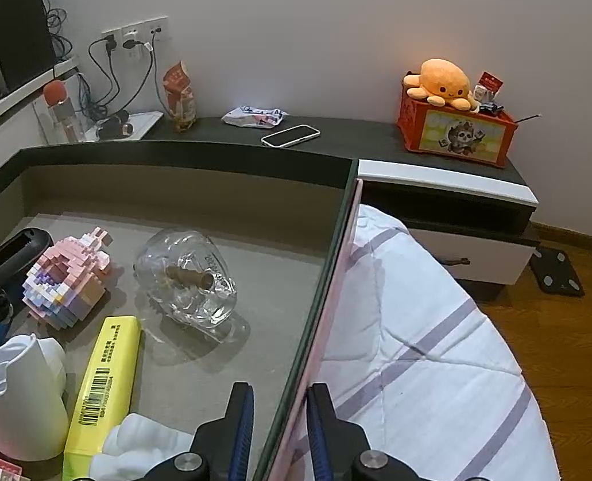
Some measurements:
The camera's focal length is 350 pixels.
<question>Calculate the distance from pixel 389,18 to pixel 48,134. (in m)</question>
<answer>I'd say 1.092m.</answer>
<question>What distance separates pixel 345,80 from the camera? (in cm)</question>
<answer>About 105.3cm.</answer>
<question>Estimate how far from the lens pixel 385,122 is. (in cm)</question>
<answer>Estimated at 112.6cm.</answer>
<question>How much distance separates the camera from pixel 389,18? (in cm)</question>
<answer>The depth is 89.3cm.</answer>
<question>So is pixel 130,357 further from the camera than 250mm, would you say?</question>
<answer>no</answer>
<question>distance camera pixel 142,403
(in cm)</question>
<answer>Maybe 13.6cm.</answer>
